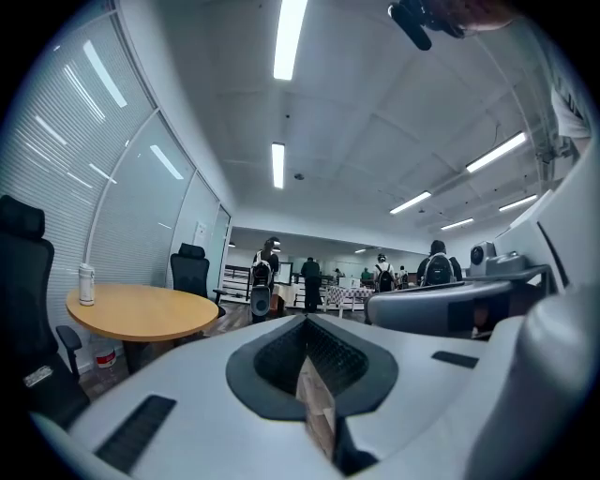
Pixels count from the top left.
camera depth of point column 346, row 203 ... 438.5 cm
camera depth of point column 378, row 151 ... 254.7 cm
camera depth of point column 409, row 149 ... 225.8 cm
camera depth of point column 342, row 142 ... 254.5 cm
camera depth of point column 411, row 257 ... 533.8 cm
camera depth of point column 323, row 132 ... 237.4 cm
